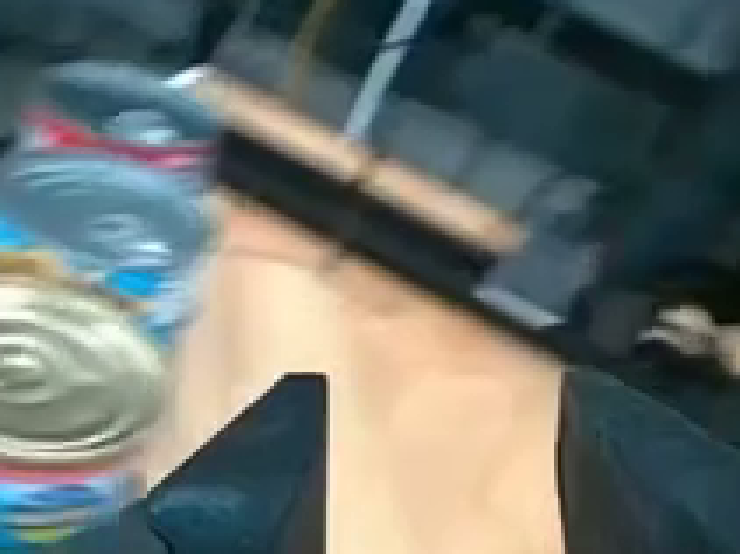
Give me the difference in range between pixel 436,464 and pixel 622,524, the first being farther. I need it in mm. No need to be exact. 510
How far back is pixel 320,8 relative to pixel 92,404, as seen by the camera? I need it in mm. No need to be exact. 2570
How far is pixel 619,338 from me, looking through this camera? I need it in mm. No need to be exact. 720
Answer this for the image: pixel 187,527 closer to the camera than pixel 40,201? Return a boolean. True
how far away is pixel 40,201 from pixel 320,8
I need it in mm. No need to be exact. 2594
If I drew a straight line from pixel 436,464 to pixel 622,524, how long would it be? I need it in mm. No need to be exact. 516
